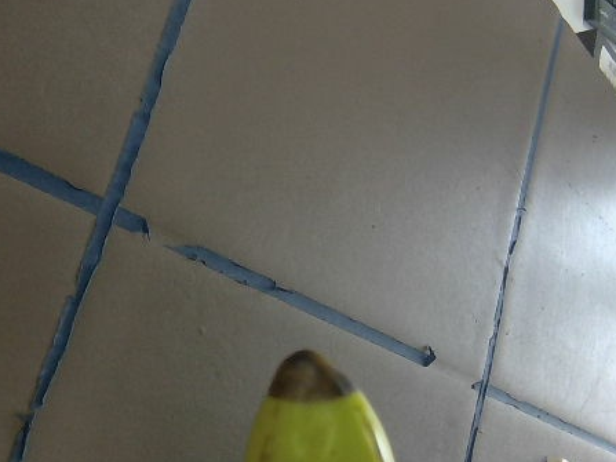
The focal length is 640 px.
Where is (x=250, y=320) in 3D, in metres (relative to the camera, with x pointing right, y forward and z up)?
(-0.036, 0.398, -0.056)

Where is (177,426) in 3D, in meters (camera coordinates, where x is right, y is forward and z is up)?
(-0.075, 0.359, -0.112)

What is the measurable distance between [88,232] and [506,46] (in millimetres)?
456

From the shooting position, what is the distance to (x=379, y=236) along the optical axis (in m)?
0.488

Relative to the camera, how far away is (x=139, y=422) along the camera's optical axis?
0.342 m

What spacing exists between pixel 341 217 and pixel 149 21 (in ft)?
0.609

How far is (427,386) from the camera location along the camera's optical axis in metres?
0.527

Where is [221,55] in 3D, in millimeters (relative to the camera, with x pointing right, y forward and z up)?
(-52, 386, 105)

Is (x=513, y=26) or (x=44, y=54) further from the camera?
(x=513, y=26)

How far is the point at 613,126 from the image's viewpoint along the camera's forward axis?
2.620 ft

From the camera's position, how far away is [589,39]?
0.859 meters

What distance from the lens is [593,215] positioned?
75.5cm

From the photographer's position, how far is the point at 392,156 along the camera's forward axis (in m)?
0.498

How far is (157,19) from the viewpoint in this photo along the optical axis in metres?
0.355

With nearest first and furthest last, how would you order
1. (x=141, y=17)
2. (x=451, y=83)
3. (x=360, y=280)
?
(x=141, y=17) < (x=360, y=280) < (x=451, y=83)

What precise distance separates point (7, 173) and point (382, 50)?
0.979 feet

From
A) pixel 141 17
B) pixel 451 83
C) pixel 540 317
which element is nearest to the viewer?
pixel 141 17

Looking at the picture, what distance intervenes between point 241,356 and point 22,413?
135mm

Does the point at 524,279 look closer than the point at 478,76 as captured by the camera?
No

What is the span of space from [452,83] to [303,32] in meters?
0.176

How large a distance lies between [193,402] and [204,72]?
0.633 feet

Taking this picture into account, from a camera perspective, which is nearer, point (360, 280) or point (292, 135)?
point (292, 135)

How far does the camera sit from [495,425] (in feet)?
1.966
